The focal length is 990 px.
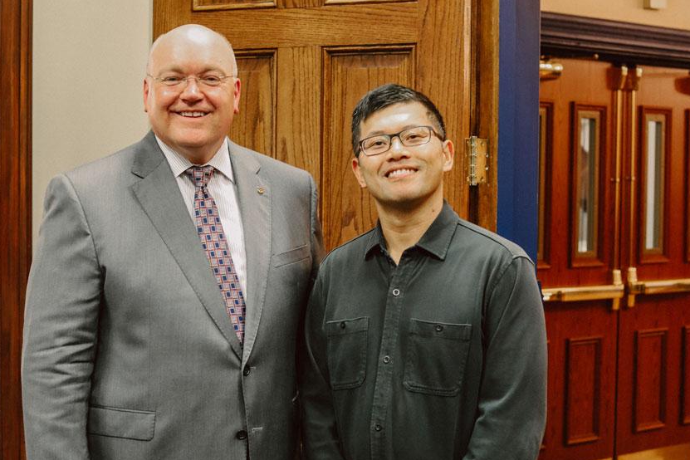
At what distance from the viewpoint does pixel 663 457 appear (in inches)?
207

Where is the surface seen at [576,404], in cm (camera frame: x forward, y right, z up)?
(481, 112, -85)

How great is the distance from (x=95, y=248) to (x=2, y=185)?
101 centimetres

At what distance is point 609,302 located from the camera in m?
4.96

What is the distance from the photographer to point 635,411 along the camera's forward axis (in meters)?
5.06

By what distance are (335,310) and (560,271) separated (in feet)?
10.5

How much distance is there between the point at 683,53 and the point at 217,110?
3765 mm

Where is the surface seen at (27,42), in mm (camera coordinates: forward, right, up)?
(2680, -862, 509)

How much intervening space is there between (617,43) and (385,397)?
351cm

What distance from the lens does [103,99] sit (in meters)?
2.81

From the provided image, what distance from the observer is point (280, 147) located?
2531 millimetres

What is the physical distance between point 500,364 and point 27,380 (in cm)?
85

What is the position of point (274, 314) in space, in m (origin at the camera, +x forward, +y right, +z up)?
(1.88, -0.13, -0.16)

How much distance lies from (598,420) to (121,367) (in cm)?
357

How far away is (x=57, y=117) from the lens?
9.04ft

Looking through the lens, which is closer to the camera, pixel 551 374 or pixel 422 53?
pixel 422 53

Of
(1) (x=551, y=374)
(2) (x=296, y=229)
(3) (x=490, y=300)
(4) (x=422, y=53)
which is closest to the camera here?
(3) (x=490, y=300)

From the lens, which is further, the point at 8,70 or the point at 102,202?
the point at 8,70

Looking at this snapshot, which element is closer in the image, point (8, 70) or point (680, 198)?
point (8, 70)

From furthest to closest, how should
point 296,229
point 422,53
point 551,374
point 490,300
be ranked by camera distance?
1. point 551,374
2. point 422,53
3. point 296,229
4. point 490,300

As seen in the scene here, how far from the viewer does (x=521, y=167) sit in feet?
8.40

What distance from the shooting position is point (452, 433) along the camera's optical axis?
64.8 inches

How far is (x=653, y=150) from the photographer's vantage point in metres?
5.16
